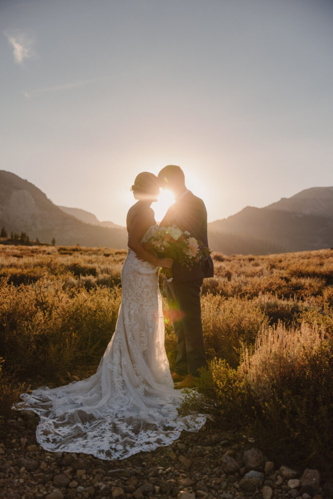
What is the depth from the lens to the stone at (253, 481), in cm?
233.8
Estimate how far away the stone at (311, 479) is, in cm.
220.3
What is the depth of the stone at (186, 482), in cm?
244.7
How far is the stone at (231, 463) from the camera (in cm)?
253.9
